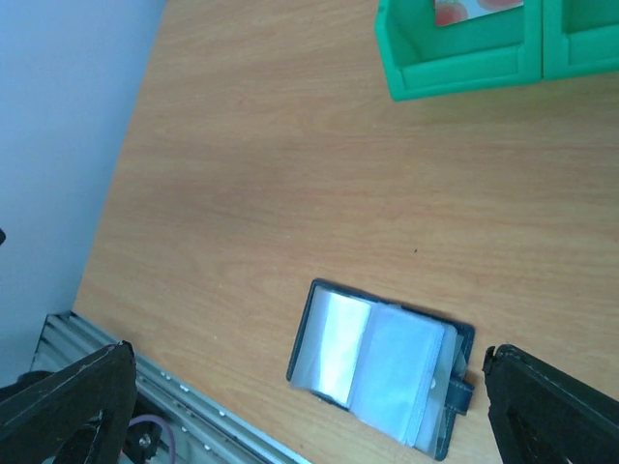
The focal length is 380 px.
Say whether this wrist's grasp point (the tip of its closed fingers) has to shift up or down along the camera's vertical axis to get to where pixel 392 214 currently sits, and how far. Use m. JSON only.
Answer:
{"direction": "up", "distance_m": 0.048}

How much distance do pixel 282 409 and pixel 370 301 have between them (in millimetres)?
144

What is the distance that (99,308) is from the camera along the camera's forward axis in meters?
0.623

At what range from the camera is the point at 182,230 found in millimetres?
537

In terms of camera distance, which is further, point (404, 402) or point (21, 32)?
point (21, 32)

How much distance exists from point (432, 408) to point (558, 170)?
200 millimetres

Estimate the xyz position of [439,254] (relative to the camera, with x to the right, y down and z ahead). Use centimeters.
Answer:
(11.1, 2.1, 31.9)

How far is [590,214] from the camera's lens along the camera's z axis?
26.4cm

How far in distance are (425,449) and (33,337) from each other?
0.744 m

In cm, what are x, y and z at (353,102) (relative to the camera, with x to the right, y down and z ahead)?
(5.0, -13.6, 40.9)

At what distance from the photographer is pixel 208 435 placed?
0.423 metres

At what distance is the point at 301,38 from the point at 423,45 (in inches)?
7.17

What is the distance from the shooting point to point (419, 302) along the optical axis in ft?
1.051

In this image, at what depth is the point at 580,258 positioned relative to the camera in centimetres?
26.1

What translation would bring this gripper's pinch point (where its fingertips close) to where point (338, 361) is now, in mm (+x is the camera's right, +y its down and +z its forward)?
(28, 85, 246)

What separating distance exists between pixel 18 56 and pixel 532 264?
2.650 feet

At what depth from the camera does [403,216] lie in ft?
1.133

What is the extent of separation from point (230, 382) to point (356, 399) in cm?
16.5

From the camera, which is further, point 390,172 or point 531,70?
point 390,172

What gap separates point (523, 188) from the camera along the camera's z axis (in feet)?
0.958

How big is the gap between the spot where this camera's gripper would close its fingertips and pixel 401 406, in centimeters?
23.4

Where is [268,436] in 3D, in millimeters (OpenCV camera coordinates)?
(-38, 208, 378)

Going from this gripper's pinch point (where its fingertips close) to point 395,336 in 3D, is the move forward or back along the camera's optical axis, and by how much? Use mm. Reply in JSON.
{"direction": "forward", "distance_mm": 214}

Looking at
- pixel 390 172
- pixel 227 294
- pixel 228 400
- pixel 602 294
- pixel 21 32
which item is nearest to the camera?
pixel 602 294

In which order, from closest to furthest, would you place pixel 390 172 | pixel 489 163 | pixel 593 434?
pixel 593 434 → pixel 489 163 → pixel 390 172

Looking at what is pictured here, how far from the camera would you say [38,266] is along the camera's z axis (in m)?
0.696
